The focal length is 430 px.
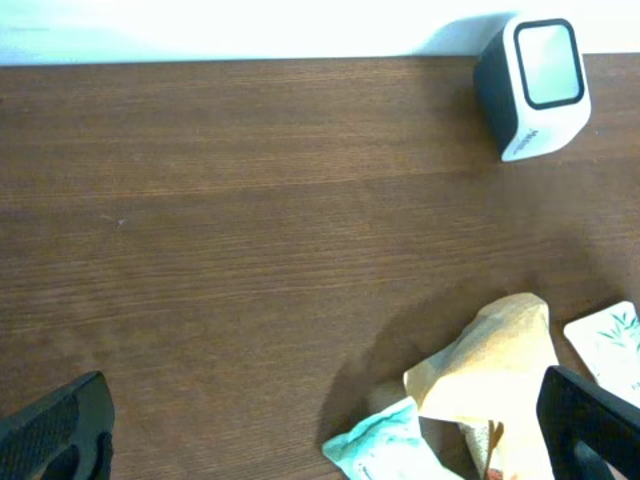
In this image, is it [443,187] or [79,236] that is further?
[443,187]

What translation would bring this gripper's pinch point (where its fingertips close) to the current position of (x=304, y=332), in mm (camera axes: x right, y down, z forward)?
(-14, 47, 282)

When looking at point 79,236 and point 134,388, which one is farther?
point 79,236

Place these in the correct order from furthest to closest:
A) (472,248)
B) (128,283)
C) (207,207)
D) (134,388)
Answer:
1. (472,248)
2. (207,207)
3. (128,283)
4. (134,388)

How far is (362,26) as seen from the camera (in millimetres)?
440

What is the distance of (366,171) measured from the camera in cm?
43.7

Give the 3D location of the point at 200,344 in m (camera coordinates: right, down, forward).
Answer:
(-0.099, 0.087, 0.361)

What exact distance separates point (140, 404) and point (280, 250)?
0.556ft

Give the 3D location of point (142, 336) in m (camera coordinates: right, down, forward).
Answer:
(-0.146, 0.079, 0.356)

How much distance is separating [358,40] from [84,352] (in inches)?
15.56

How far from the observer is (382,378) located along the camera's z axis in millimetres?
376

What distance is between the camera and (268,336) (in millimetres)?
372

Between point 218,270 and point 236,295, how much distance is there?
0.03 m

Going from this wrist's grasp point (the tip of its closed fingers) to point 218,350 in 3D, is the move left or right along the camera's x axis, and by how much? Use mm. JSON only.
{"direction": "left", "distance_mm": 86}

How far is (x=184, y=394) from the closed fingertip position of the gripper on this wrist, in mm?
289

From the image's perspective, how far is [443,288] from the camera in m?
0.41

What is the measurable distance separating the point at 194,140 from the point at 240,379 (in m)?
0.23

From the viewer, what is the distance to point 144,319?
36.1 centimetres

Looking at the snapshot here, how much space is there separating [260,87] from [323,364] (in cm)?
28.3

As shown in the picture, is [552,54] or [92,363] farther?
[552,54]

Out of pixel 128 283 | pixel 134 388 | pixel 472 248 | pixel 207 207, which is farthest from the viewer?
pixel 472 248

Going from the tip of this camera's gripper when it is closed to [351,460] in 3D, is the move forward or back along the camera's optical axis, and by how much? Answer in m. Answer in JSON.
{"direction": "forward", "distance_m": 0.231}

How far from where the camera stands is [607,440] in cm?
7.1

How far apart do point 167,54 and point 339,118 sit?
184 mm

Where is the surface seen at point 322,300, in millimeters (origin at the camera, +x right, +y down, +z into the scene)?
(2, 54, 389)

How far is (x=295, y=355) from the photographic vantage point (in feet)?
1.21

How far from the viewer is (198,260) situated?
0.38 meters
